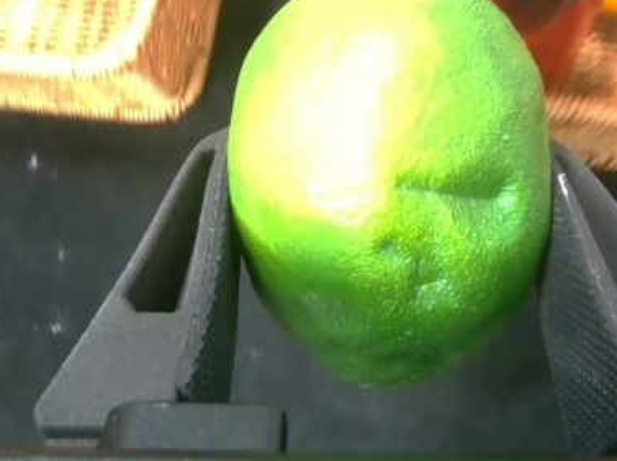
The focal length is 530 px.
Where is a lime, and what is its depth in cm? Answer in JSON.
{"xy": [391, 167], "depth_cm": 8.6}
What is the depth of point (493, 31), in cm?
9.8
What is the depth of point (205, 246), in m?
0.101
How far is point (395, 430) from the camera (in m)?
0.235
